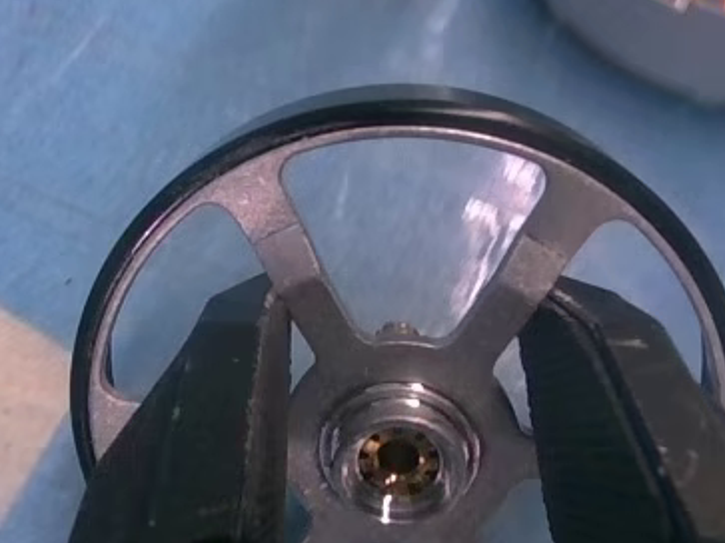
Identify the one closer to the camera: the small pale scrap seen at (4, 382) or the surface at (614, 414).
=> the surface at (614, 414)
Estimate the distance between the camera and the rotor seen at (328, 318). Roughly is fine. Write numbers in words.
=> ninety millimetres
Is the surface at (488, 134) less than 60 millimetres out from the lens? Return a boolean.
=> false
Find the depth of the surface at (536, 312). Roughly is fine. Write numbers in words.
=> eighty-nine millimetres
